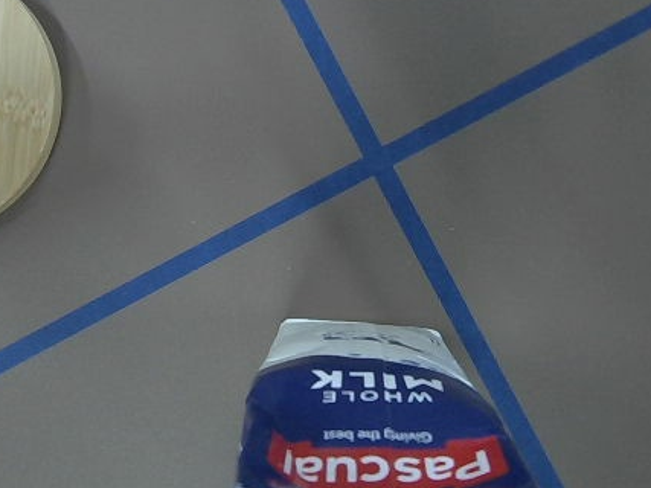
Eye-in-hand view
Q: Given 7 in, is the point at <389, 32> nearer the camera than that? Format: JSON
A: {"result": false}
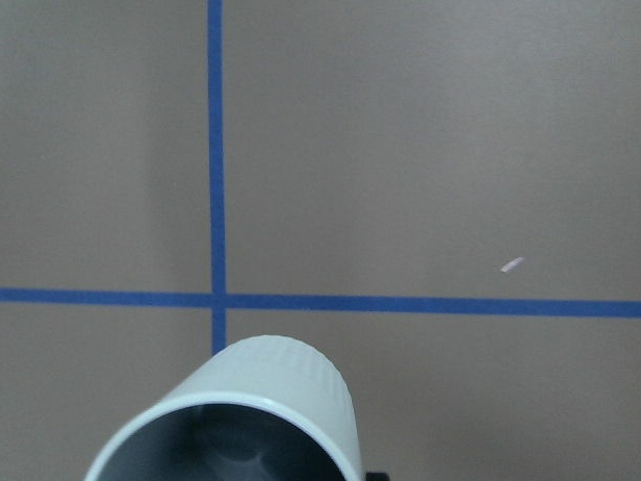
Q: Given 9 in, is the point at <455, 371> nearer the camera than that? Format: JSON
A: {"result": false}
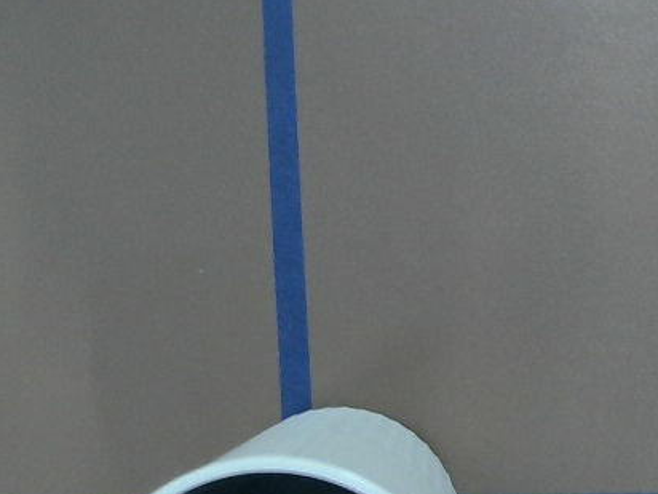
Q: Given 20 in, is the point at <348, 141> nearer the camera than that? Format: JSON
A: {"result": true}
